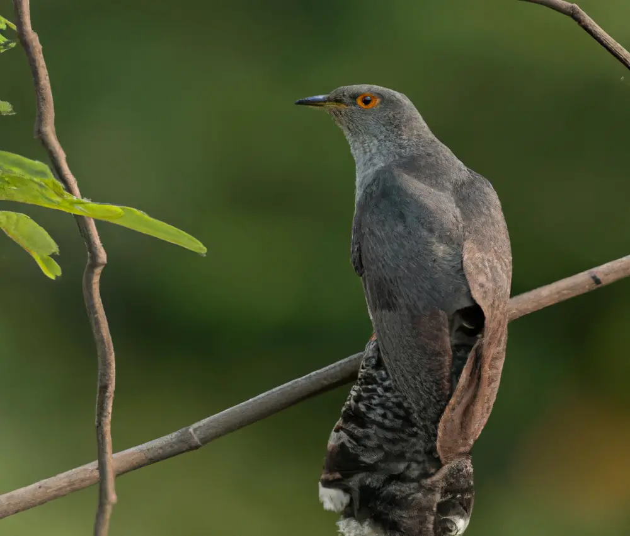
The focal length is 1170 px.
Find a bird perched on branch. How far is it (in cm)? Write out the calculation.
Location: (416, 321)
Edge pixels: (412, 104), (416, 533)
Span in the image = √((416 − 412)² + (533 − 104)²) = 429 px
Real span ≈ 23.0 cm
Distance from the camera = focal length × real span ÷ span in the image = 1170 × 23.0 ÷ 429 = 62.7 cm
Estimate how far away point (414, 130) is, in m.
0.717
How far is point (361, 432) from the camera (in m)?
0.640
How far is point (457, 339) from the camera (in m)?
0.612
